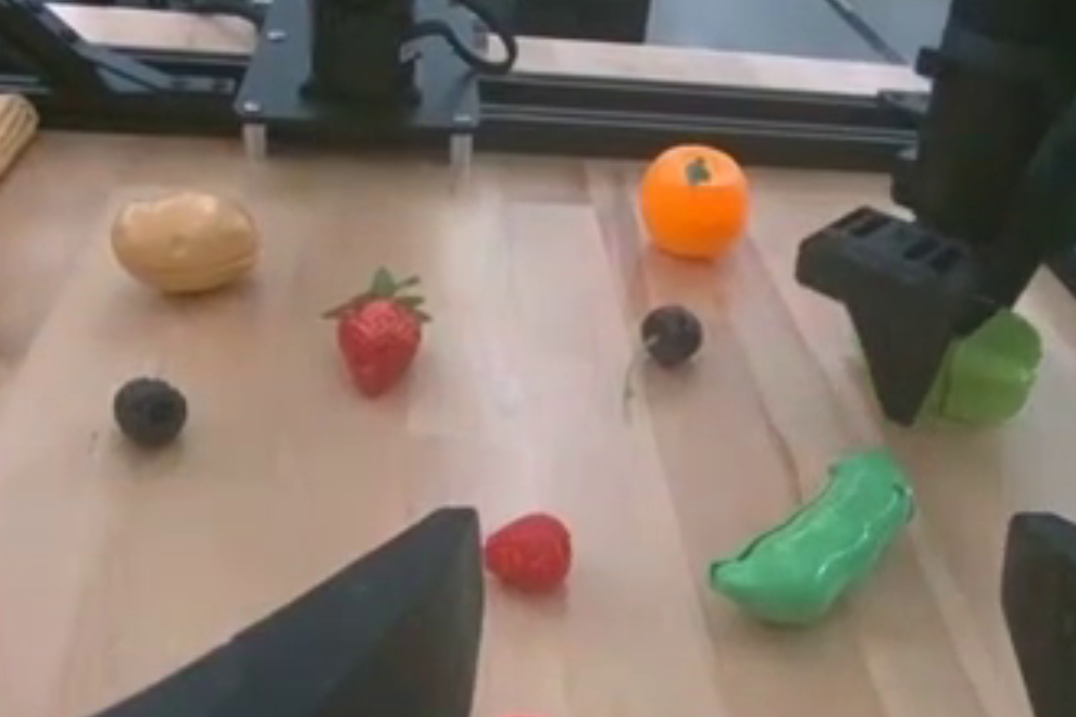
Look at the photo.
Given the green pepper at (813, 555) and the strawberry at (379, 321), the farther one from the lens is the strawberry.
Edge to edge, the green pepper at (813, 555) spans 3cm.
